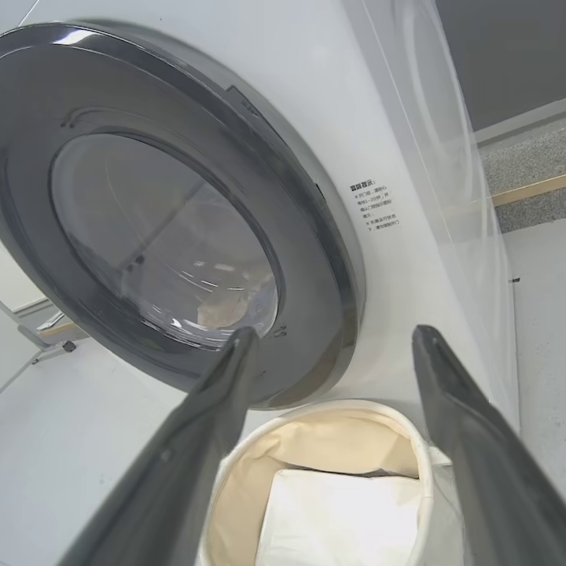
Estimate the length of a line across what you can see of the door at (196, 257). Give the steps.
Physical size ≈ 43.5 cm
Edges: (9, 31), (309, 394)
Apparent size = √((309 − 9)² + (394 − 31)²) = 471 px
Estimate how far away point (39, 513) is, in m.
1.041
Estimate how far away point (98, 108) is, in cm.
31.2
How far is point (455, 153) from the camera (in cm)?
50.3
